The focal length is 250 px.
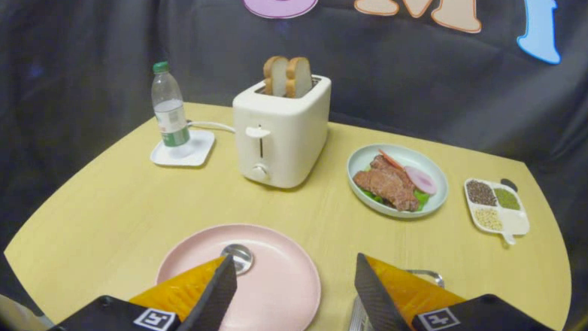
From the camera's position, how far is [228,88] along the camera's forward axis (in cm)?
77.8

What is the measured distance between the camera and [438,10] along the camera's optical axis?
420 millimetres

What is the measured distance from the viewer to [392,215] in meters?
0.363

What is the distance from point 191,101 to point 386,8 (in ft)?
2.487

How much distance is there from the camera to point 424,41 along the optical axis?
1.625 ft

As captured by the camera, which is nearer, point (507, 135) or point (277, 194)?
point (277, 194)

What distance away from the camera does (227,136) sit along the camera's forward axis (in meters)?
0.576

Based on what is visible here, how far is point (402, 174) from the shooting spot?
420 millimetres

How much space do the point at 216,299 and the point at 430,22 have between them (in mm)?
719

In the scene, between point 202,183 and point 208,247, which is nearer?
point 208,247

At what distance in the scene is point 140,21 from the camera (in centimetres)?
58.2

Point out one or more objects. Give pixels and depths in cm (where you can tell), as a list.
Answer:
- food dish [397, 180]: 39.0 cm
- round pink plate [276, 293]: 26.4 cm
- bottle [171, 113]: 43.3 cm
- silvery wire cutlery holder [363, 326]
- toaster [280, 135]: 35.7 cm
- spoon [237, 256]

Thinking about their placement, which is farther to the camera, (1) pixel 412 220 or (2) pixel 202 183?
(2) pixel 202 183

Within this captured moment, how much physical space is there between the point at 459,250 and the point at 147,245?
19.23 inches

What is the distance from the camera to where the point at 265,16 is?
1.926 feet

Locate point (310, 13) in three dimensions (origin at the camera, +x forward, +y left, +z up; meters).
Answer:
(0.550, -0.040, 0.477)

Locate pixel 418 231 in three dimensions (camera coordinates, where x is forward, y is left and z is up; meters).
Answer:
(0.349, -0.200, -0.123)

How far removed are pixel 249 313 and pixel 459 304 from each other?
25.4 centimetres
